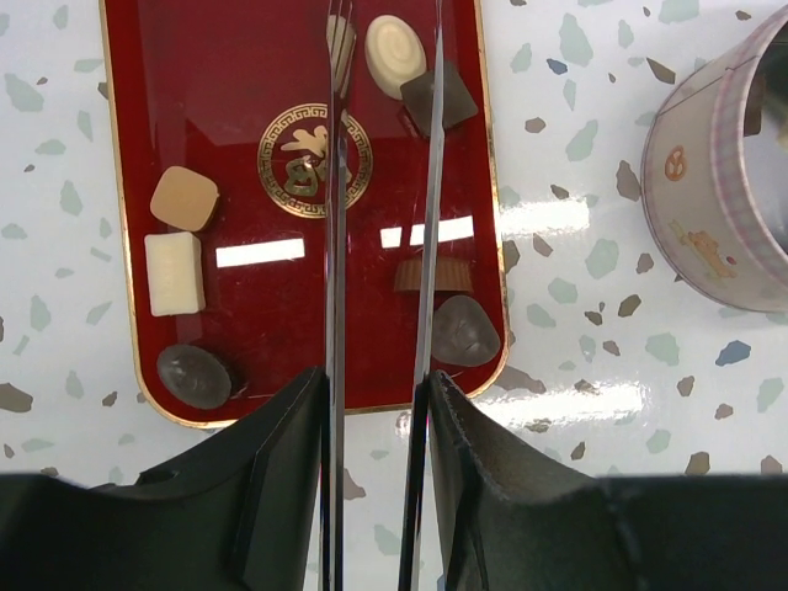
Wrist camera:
Give me the range from the camera to the red tray.
=> 0.228m.
I'm about to grab the light brown cube @ (185, 200). How wide is it?
=> 0.028m.
what depth is the light brown cube @ (185, 200) at
=> 0.217m.
Between the red tray @ (214, 80) and the light brown cube @ (185, 200), how far is it?
=> 0.061m.
